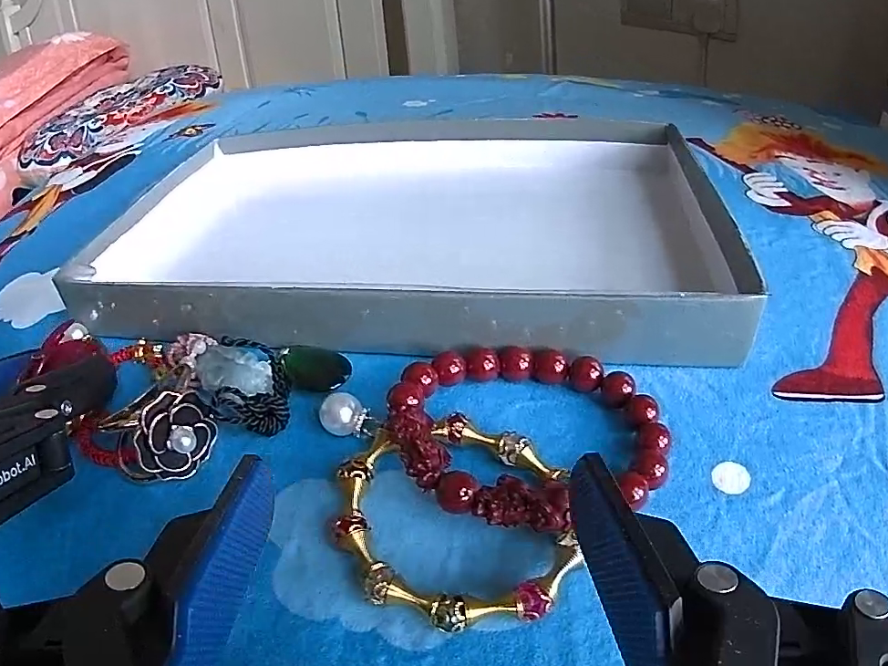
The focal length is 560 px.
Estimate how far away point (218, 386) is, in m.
0.186
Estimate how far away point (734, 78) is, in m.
0.677
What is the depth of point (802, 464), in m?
0.145
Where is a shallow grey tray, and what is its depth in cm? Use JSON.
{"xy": [418, 236], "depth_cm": 27.0}
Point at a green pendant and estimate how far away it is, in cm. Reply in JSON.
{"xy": [313, 369], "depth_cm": 19.9}
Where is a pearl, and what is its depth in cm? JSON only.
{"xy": [343, 414], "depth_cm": 17.5}
